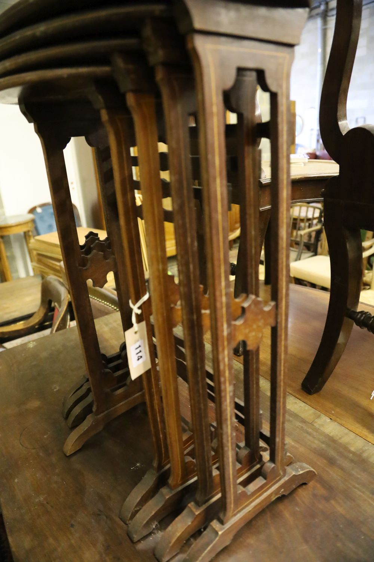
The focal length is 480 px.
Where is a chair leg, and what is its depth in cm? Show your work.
Location: (339, 296)
Endpoints: (318, 390), (339, 203)
Apparent size = √((339 − 318)² + (390 − 203)²) = 188 px
Real size ≈ 33.8 cm
Depth = focal length × real size / apparent size = 480 × 33.8 / 188 = 86.3 cm
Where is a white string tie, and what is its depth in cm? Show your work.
Location: (137, 310)
Endpoints: (134, 331), (147, 291)
Apparent size = √((147 − 134)² + (331 − 291)²) = 42 px
Real size ≈ 5.5 cm
Depth = focal length × real size / apparent size = 480 × 5.5 / 42 = 62.9 cm
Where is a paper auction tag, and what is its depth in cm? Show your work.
Location: (137, 350)
Endpoints: (136, 324), (138, 376)
Apparent size = √((138 − 136)² + (376 − 324)²) = 52 px
Real size ≈ 6.9 cm
Depth = focal length × real size / apparent size = 480 × 6.9 / 52 = 63.7 cm
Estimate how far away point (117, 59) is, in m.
0.506
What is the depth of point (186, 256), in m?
0.560
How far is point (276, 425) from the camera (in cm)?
66.6
